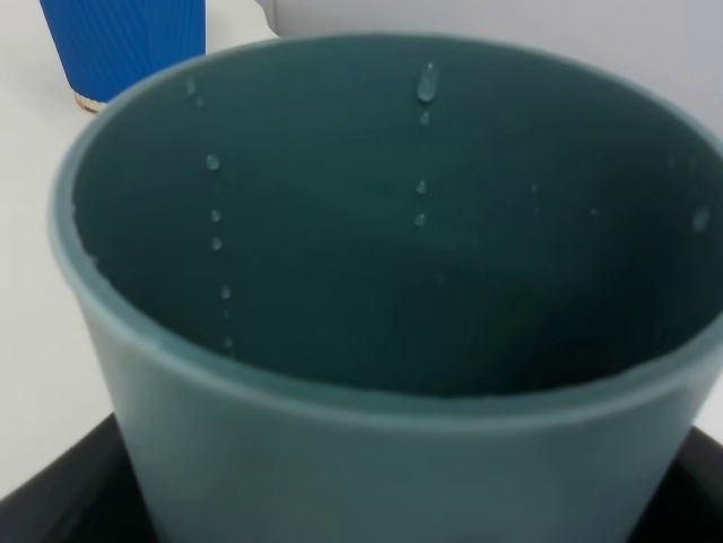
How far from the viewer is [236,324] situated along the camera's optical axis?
13.0 centimetres

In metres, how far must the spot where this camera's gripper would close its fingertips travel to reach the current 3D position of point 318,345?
0.034

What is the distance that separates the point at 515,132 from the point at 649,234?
28mm

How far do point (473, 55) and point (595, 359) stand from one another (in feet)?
0.171

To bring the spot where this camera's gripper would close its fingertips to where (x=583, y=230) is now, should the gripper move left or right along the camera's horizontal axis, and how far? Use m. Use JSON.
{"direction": "right", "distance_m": 0.032}

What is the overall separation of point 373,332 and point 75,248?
0.089 m

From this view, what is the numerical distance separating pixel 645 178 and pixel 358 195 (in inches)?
1.99

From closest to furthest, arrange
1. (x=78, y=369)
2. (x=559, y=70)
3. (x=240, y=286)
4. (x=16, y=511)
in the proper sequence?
(x=16, y=511)
(x=559, y=70)
(x=240, y=286)
(x=78, y=369)

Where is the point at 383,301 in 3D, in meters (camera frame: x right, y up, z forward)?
(0.004, -0.006, 0.143)

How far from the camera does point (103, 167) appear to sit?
83 millimetres

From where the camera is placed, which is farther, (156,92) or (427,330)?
(427,330)

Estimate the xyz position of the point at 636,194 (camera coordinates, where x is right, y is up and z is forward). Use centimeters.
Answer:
(3.8, 1.1, 9.8)

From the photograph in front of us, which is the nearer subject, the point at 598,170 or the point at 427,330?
the point at 598,170

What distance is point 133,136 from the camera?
9.0 centimetres

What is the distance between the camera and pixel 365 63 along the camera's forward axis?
0.112m

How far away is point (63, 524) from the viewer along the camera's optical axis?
0.256 ft

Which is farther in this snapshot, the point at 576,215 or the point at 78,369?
the point at 78,369

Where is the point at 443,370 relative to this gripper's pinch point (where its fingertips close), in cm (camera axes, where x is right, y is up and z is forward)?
(1.5, 0.8, 3.0)

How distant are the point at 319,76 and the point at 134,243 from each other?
0.040 m

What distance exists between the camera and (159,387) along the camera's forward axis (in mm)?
62

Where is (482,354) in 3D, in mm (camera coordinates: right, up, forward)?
(24, -17, 141)

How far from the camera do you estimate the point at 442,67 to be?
4.39 inches

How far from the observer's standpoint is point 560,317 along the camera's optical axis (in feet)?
0.394

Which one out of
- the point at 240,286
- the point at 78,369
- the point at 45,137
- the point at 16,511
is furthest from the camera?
the point at 45,137

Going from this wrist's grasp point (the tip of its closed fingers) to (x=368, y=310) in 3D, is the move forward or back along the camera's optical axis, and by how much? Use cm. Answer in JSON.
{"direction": "forward", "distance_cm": 2.4}

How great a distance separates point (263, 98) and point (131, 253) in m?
0.033

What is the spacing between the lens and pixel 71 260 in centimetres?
6.4
